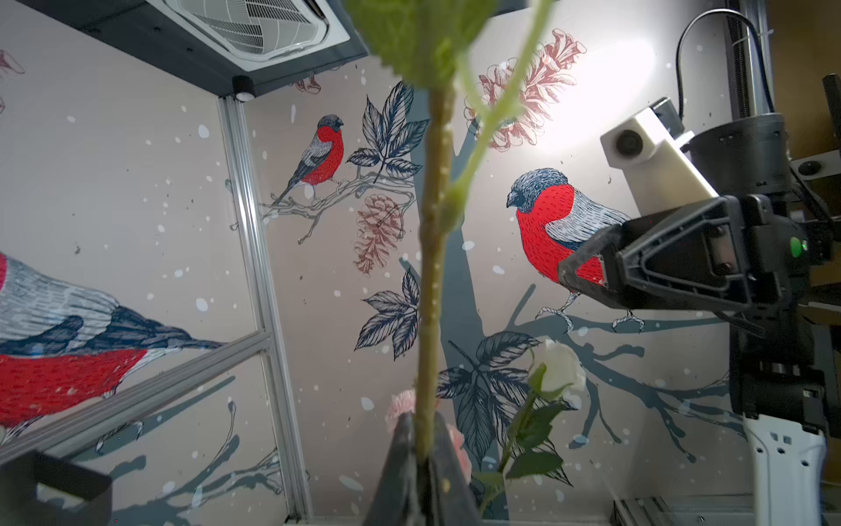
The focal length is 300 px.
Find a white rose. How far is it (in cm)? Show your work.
Pixel: (565, 371)
Edges: (545, 365), (581, 367)
Span in pixels = √((581 − 545)² + (367 − 365)²) = 36 px
Physical span ≈ 3.6 cm
Distance from the camera = focal length × physical span / span in pixels = 300 × 3.6 / 36 = 30.0 cm
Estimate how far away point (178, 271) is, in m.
0.556
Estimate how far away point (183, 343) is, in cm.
54.7
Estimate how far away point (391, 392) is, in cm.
67.4
